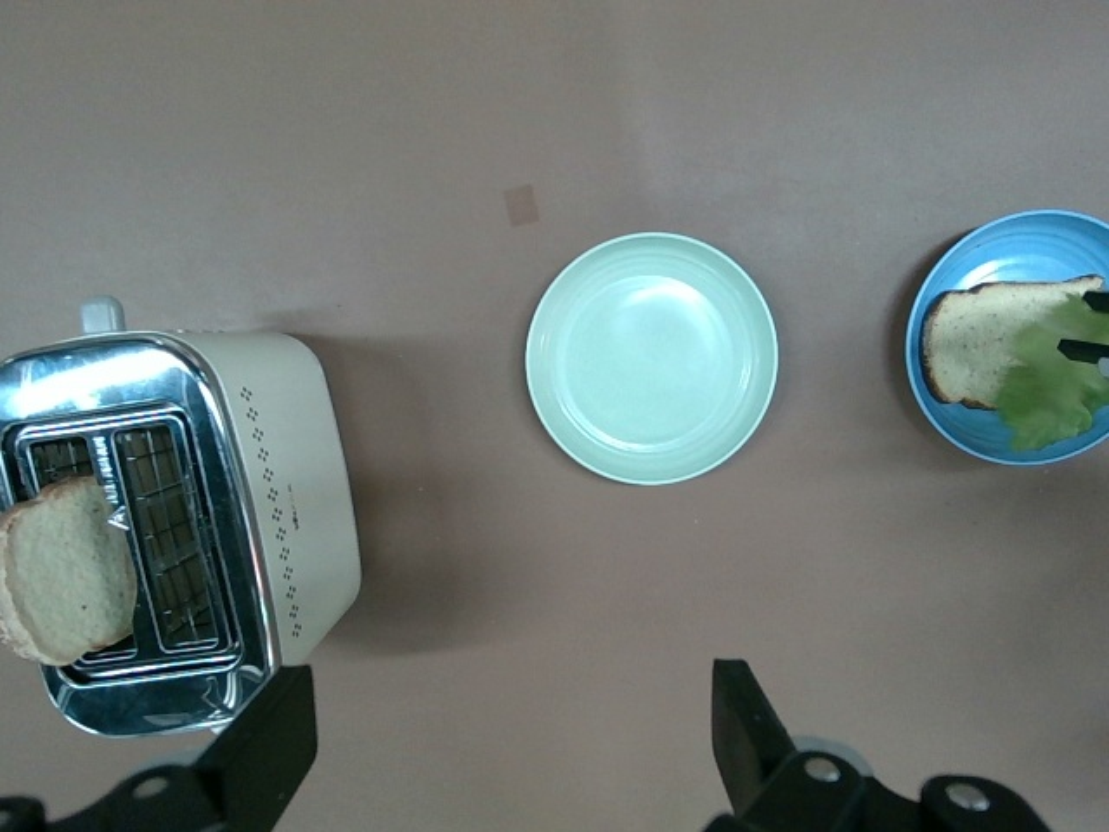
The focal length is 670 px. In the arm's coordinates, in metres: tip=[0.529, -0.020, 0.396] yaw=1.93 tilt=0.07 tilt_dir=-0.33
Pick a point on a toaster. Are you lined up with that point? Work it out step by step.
Toaster: at (205, 432)
Where the gripper would land: (570, 431)
Error right in the picture ≈ -0.207 m
Error up in the picture ≈ 0.027 m
Picture right, in the arm's axes = (cos(yaw), sin(yaw)) = (cos(1.93), sin(1.93)) = (-0.352, 0.936)
Picture up, in the arm's axes = (-sin(yaw), cos(yaw)) = (-0.936, -0.352)
Move = error right × picture right + error up × picture up = -0.207 × (-0.352, 0.936) + 0.027 × (-0.936, -0.352) = (0.048, -0.203) m
New position = tip + move = (0.529, -0.020) + (0.048, -0.203) = (0.577, -0.223) m
Length of the move = √(0.048² + (-0.203)²) = 0.209 m
Lined up (within 0.02 m)? 0.209 ≥ 0.02, so no
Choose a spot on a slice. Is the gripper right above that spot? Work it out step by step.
Slice: at (66, 571)
Where the gripper would land: (570, 431)
Error right in the picture ≈ -0.287 m
Error up in the picture ≈ -0.051 m
Picture right, in the arm's axes = (cos(yaw), sin(yaw)) = (cos(1.93), sin(1.93)) = (-0.352, 0.936)
Picture up, in the arm's axes = (-sin(yaw), cos(yaw)) = (-0.936, -0.352)
Move = error right × picture right + error up × picture up = -0.287 × (-0.352, 0.936) + (-0.051) × (-0.936, -0.352) = (0.149, -0.251) m
New position = tip + move = (0.529, -0.020) + (0.149, -0.251) = (0.678, -0.271) m
Length of the move = √(0.149² + (-0.251)²) = 0.292 m
Lined up (within 0.02 m)? 0.292 ≥ 0.02, so no
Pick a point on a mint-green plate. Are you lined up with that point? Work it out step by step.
Mint-green plate: at (652, 342)
Where the gripper would land: (570, 431)
Error right in the picture ≈ 0.067 m
Error up in the picture ≈ 0.071 m
Picture right, in the arm's axes = (cos(yaw), sin(yaw)) = (cos(1.93), sin(1.93)) = (-0.352, 0.936)
Picture up, in the arm's axes = (-sin(yaw), cos(yaw)) = (-0.936, -0.352)
Move = error right × picture right + error up × picture up = 0.067 × (-0.352, 0.936) + 0.071 × (-0.936, -0.352) = (-0.090, 0.038) m
New position = tip + move = (0.529, -0.020) + (-0.090, 0.038) = (0.439, 0.018) m
Length of the move = √((-0.090)² + 0.038²) = 0.098 m
Lined up (within 0.02 m)? 0.098 ≥ 0.02, so no
